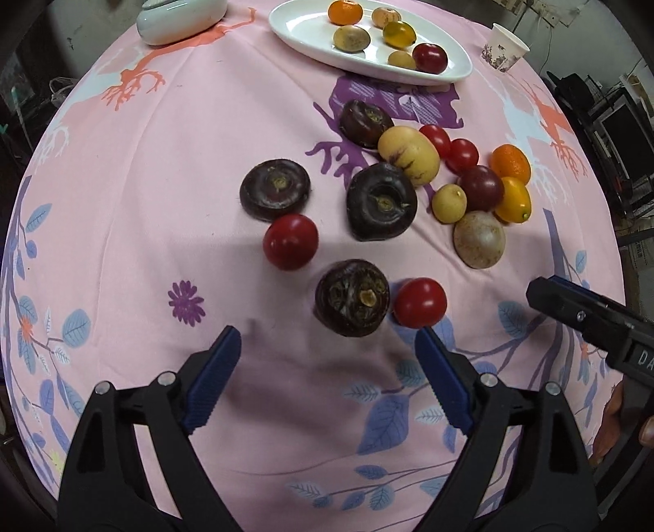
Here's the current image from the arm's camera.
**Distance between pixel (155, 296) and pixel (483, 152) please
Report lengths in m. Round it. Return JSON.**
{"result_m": 0.30}

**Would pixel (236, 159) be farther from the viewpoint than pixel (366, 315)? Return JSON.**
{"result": true}

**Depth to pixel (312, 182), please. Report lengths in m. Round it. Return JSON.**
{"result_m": 0.17}

